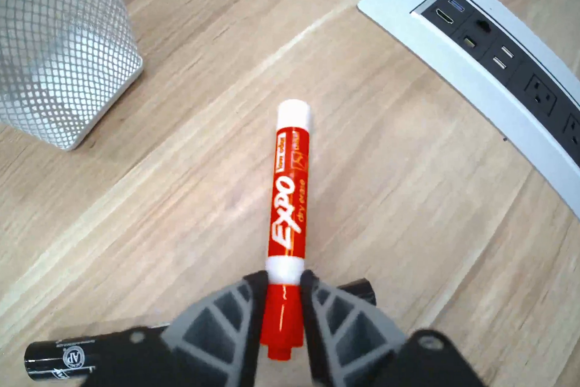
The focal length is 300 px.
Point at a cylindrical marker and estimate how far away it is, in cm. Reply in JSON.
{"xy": [283, 319], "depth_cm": 11.7}
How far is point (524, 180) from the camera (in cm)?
17.1
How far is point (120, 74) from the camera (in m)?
0.150
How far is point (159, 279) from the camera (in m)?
0.142
